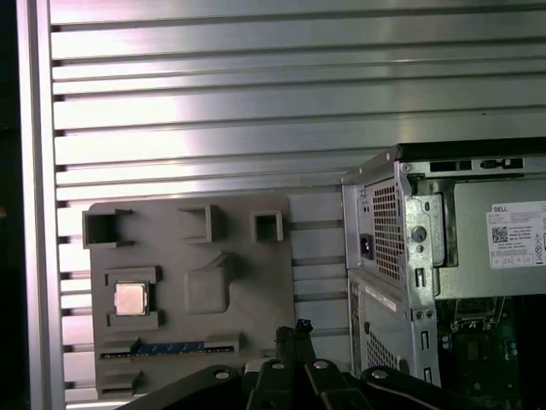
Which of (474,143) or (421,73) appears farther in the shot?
(421,73)

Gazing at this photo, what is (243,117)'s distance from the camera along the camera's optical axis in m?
0.382

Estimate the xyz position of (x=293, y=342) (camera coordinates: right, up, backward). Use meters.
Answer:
(0.010, -0.057, -0.144)

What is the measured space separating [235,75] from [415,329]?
12.41 inches

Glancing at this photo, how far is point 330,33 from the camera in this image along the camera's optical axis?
38.5 centimetres

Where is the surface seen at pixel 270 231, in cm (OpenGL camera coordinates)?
(-0.1, -2.3, -36.3)

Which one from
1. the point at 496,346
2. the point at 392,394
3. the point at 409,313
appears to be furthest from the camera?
the point at 496,346

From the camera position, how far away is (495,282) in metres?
0.220

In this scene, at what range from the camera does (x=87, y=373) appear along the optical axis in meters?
0.370

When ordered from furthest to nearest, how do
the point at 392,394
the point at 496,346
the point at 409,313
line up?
1. the point at 496,346
2. the point at 409,313
3. the point at 392,394

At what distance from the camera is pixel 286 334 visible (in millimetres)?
154

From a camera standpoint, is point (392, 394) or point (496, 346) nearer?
point (392, 394)

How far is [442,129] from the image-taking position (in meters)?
0.384

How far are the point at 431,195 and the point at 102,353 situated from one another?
0.339 metres

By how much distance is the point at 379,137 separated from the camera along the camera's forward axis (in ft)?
1.255

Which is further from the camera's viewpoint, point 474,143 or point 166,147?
point 166,147

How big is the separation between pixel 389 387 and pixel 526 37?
1.521 feet

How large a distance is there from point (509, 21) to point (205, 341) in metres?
0.497

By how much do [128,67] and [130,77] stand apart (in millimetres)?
12

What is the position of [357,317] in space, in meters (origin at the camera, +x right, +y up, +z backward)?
(0.085, -0.107, -0.336)

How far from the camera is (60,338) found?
37.1 centimetres

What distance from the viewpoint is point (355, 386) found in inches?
4.20

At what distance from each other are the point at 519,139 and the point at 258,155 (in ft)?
0.796
